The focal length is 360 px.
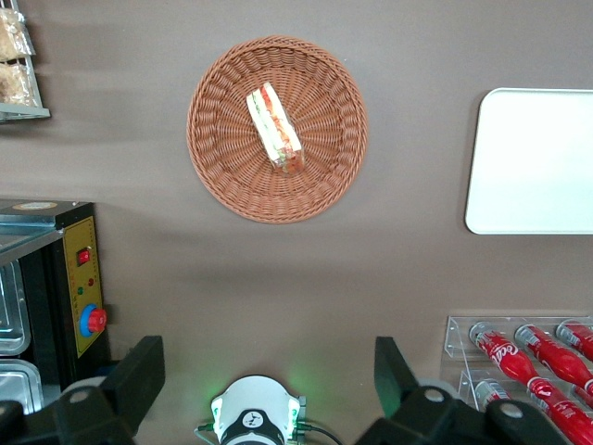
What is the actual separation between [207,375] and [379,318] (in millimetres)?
384

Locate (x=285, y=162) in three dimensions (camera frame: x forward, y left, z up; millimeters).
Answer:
(555, 20, 100)

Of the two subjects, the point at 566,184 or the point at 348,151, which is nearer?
the point at 348,151

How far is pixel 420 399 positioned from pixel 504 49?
0.706 m

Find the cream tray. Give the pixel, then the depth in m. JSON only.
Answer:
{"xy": [533, 162], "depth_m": 0.668}

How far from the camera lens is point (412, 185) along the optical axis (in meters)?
0.674

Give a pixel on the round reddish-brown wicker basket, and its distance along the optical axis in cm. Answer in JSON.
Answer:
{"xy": [223, 176], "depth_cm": 63.1}

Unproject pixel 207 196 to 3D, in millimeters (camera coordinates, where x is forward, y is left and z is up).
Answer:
(663, 170, 58)

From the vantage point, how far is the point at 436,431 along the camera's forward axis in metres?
0.089

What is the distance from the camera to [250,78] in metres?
0.602

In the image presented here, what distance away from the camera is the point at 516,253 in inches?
28.24

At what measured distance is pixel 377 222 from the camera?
689mm

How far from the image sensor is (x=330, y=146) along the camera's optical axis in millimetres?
636

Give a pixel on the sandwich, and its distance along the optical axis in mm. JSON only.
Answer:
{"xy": [273, 127], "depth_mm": 538}

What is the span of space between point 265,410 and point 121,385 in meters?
0.629

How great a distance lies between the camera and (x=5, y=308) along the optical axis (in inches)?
22.58

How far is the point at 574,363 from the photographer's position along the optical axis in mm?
636

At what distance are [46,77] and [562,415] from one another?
100.3 centimetres

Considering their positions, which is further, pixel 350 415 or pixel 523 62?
pixel 350 415
